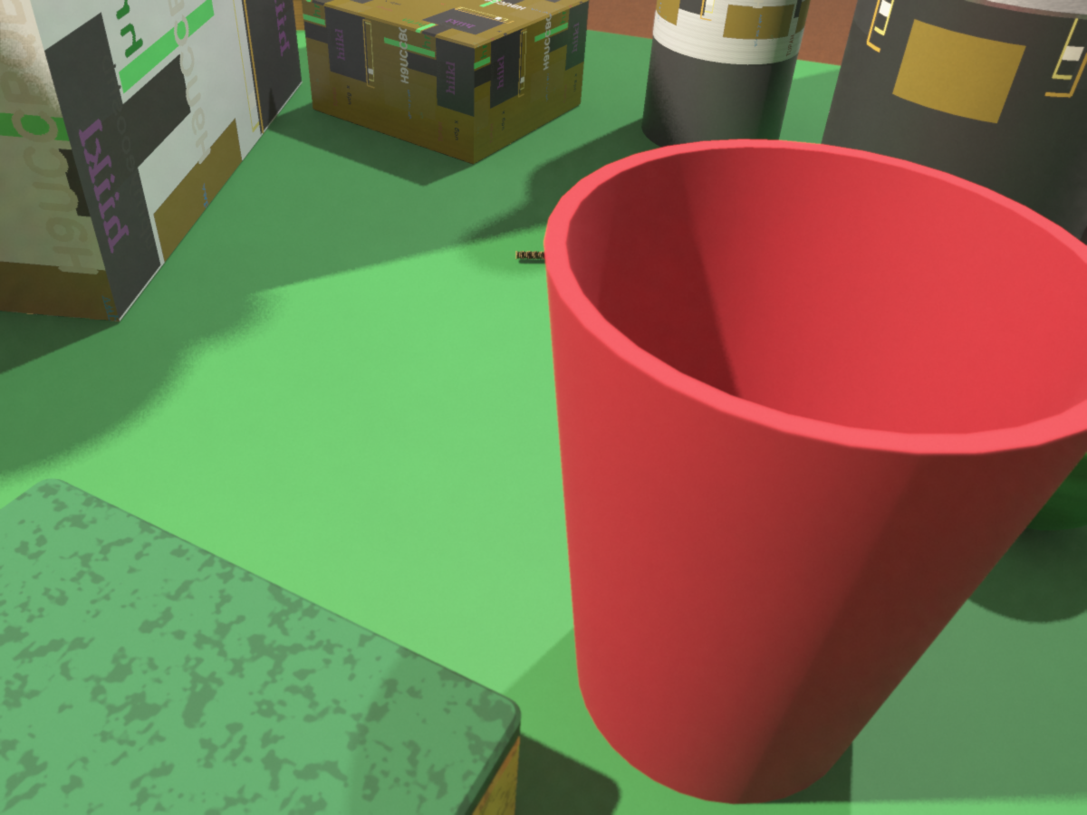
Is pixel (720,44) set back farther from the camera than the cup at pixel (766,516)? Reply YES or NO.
YES
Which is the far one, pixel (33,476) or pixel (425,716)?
pixel (33,476)
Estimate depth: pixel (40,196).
24.9 centimeters
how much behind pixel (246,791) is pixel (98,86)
11.7 centimeters
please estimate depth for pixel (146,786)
13.2 centimeters
